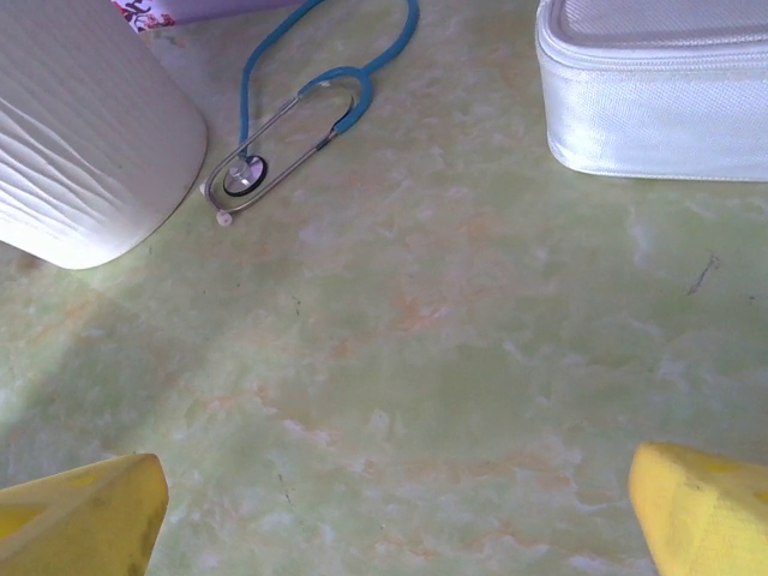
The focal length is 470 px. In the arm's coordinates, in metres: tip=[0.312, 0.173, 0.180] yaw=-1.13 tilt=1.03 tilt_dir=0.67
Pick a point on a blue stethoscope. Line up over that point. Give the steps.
Blue stethoscope: at (365, 91)
Spot straight below the gripper: (518, 532)
Error right in the picture ≈ -0.074 m
Error up in the picture ≈ 0.347 m
Picture right, in the arm's axes = (cos(yaw), sin(yaw)) = (cos(-1.13), sin(-1.13)) = (0.427, -0.904)
Picture up, in the arm's axes = (-sin(yaw), cos(yaw)) = (0.904, 0.427)
Move = error right × picture right + error up × picture up = -0.074 × (0.427, -0.904) + 0.347 × (0.904, 0.427) = (0.282, 0.215) m
New position = tip + move = (0.312, 0.173) + (0.282, 0.215) = (0.594, 0.388) m
Length of the move = √(0.282² + 0.215²) = 0.355 m
Lined up already (within 0.02 m)? 0.355 ≥ 0.02, so no
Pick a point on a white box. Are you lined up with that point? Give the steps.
White box: at (654, 90)
Spot straight below the gripper: (518, 532)
Error right in the picture ≈ 0.107 m
Error up in the picture ≈ 0.184 m
Picture right, in the arm's axes = (cos(yaw), sin(yaw)) = (cos(-1.13), sin(-1.13)) = (0.427, -0.904)
Picture up, in the arm's axes = (-sin(yaw), cos(yaw)) = (0.904, 0.427)
Move = error right × picture right + error up × picture up = 0.107 × (0.427, -0.904) + 0.184 × (0.904, 0.427) = (0.212, -0.018) m
New position = tip + move = (0.312, 0.173) + (0.212, -0.018) = (0.524, 0.155) m
Length of the move = √(0.212² + (-0.018)²) = 0.213 m
Lined up (within 0.02 m)? 0.213 ≥ 0.02, so no
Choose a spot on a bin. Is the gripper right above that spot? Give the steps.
Bin: at (84, 156)
Spot straight below the gripper: (518, 532)
Error right in the picture ≈ -0.280 m
Error up in the picture ≈ 0.268 m
Picture right, in the arm's axes = (cos(yaw), sin(yaw)) = (cos(-1.13), sin(-1.13)) = (0.427, -0.904)
Picture up, in the arm's axes = (-sin(yaw), cos(yaw)) = (0.904, 0.427)
Move = error right × picture right + error up × picture up = -0.280 × (0.427, -0.904) + 0.268 × (0.904, 0.427) = (0.123, 0.368) m
New position = tip + move = (0.312, 0.173) + (0.123, 0.368) = (0.435, 0.541) m
Length of the move = √(0.123² + 0.368²) = 0.388 m
Lined up (within 0.02 m)? 0.388 ≥ 0.02, so no
